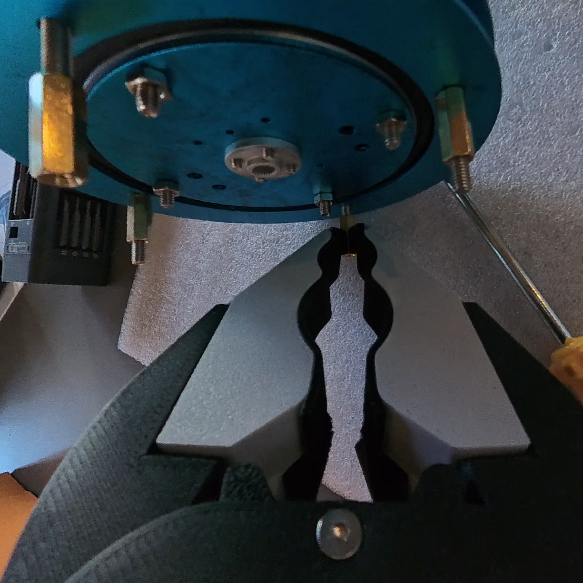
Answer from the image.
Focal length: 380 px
Need depth of point (503, 416) from the camera.
6.5 cm
How far from the camera would you say point (188, 180) is?
11.2 cm
Between point (82, 25) and point (303, 167), how much farther out is the latter?
3.9 cm
Report the point-to-point distance between point (303, 167) and point (562, 432).
8.4 cm
depth from camera for point (562, 432)
6.1 cm
Depth to point (522, 320), please.
11.5 cm
